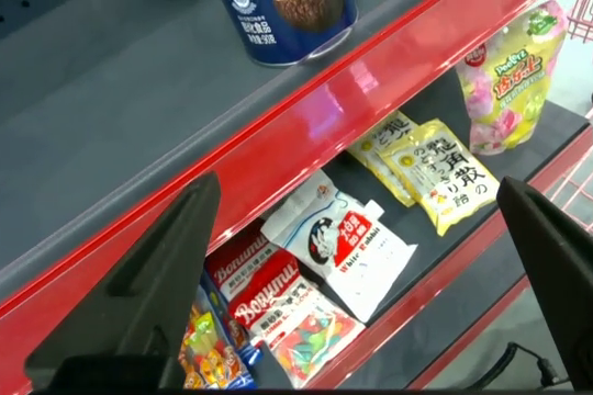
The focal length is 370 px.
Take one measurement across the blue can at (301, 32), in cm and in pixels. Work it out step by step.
True size: about 5.6 cm
Edge pixels: (238, 32), (348, 32)
Apparent size = 348 - 238 = 110 px
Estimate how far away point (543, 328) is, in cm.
92.3
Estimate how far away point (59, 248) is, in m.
0.167
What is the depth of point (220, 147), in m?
0.174
